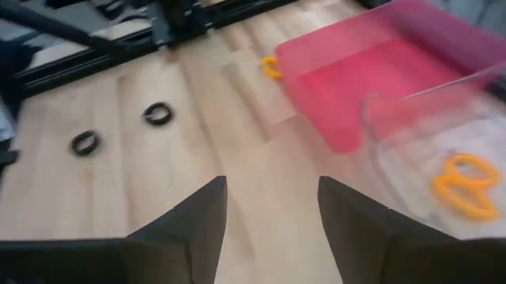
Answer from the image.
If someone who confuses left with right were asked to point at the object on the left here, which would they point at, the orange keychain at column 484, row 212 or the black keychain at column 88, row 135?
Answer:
the orange keychain
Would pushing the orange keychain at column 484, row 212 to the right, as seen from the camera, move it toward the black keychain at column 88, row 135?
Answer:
no
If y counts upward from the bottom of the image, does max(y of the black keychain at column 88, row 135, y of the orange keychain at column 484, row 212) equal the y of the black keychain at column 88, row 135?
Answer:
yes
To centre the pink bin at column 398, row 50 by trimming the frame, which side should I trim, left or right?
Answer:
left
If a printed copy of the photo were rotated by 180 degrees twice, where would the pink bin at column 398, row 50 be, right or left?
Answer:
right
